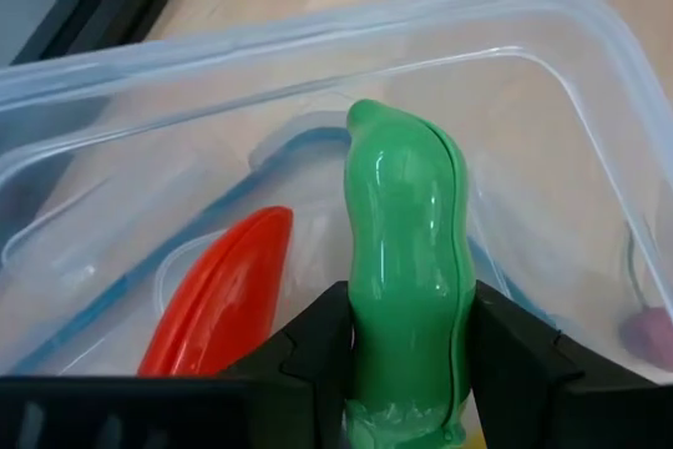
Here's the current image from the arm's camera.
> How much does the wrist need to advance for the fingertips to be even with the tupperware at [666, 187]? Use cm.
8.9
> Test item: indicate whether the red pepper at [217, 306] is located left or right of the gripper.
left
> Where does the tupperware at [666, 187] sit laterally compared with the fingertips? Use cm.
right: 13.0
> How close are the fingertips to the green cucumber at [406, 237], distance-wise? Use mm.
34
